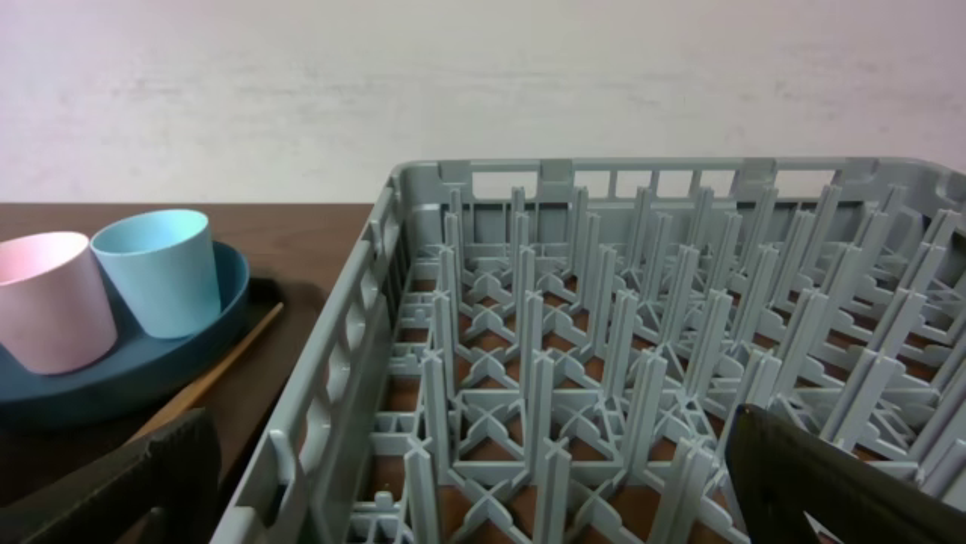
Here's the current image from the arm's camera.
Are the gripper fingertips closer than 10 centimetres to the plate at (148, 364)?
no
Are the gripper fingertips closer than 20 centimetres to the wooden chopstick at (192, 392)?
no
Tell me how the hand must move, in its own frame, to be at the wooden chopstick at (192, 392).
19.6 centimetres left, 14.2 centimetres down and 19.3 centimetres forward
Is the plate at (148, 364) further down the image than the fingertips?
no
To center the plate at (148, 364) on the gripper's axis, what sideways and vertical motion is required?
20.7 centimetres left and 10.9 centimetres down
